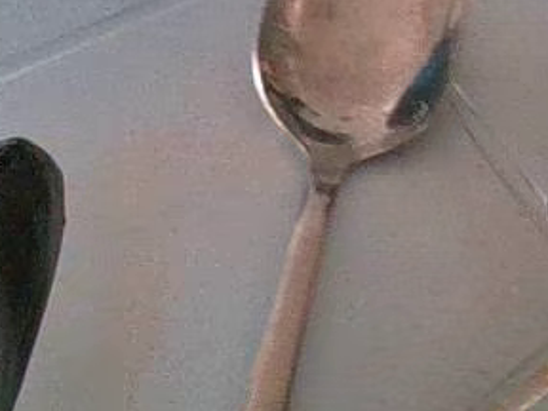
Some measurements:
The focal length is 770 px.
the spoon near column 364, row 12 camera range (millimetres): 154
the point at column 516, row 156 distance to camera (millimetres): 144
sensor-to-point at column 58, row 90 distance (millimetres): 147
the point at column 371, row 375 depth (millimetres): 123
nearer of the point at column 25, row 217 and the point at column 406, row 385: point at column 25, row 217
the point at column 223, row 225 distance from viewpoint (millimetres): 133
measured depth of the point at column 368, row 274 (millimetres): 131
